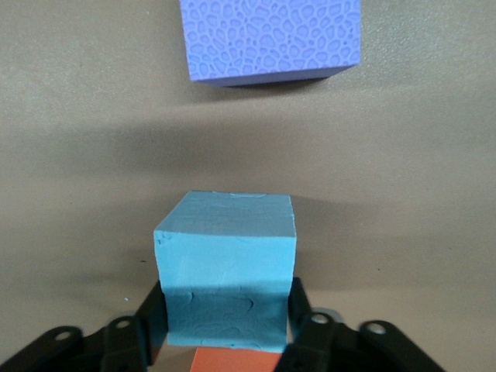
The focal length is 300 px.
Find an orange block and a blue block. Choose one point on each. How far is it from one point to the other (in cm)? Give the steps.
Orange block: at (211, 359), depth: about 20.7 cm
Blue block: at (226, 246), depth: about 12.7 cm
Offset in the image plane: about 9.7 cm
Depth offset = 20.7 - 12.7 = 8.0 cm
Distance = sqrt(offset in the image plane^2 + depth offset^2) = sqrt(9.7^2 + 8.0^2) = 12.6 cm
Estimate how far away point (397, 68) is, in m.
0.15
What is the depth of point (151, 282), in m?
0.20
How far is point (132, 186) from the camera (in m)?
0.18
